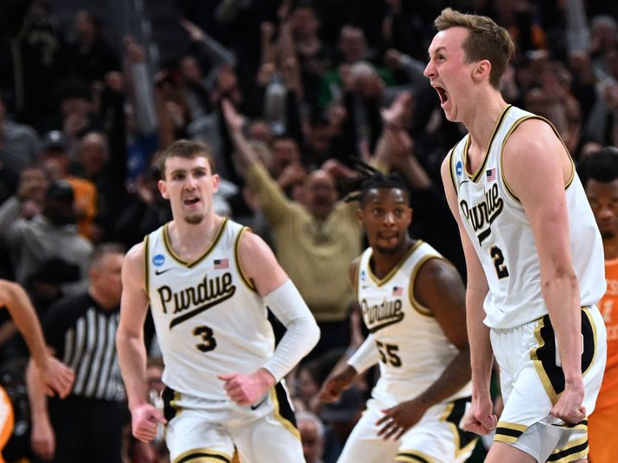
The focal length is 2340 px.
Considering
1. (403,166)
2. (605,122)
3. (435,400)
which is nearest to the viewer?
(435,400)

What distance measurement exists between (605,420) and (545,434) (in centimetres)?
394

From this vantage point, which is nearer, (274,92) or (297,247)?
(297,247)

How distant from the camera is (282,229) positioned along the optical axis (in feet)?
65.3

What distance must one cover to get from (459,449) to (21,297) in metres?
2.51

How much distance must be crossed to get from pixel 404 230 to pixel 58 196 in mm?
6877

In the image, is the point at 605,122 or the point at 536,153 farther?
the point at 605,122

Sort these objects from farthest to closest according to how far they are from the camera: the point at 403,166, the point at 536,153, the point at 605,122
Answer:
the point at 605,122
the point at 403,166
the point at 536,153

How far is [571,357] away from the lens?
25.9 ft

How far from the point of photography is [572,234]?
8340 millimetres

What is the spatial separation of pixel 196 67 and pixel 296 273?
6.53 m

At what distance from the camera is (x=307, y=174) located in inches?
846

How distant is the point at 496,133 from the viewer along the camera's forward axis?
27.8 ft

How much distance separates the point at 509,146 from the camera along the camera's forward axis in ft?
27.0

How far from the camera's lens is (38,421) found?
14.5 metres

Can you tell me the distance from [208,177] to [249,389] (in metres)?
1.33

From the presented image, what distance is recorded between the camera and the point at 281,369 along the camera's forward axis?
11.3m

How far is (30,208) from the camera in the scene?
63.2 feet

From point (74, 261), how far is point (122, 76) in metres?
6.89

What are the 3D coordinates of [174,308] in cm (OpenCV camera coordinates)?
(-67, 39, 1164)

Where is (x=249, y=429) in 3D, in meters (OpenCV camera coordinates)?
(-0.30, 0.98, 11.55)

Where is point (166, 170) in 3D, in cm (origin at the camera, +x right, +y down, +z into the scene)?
(-72, -31, 1182)

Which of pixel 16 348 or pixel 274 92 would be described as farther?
pixel 274 92
